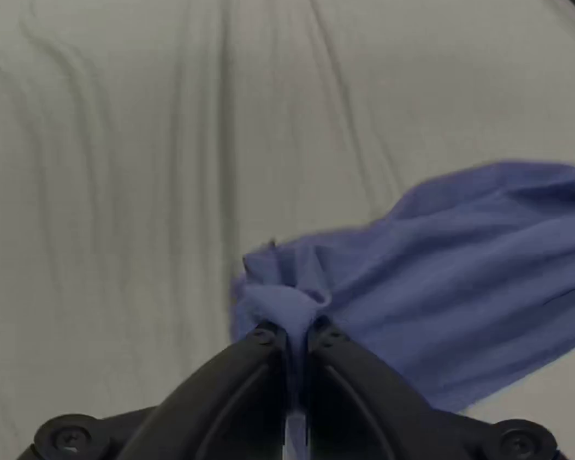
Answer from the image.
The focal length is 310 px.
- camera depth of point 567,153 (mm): 265
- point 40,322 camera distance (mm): 177
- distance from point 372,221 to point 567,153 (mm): 290
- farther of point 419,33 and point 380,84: point 419,33
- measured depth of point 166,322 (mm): 188
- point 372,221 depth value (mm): 221
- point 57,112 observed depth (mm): 237
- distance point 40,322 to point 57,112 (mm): 197
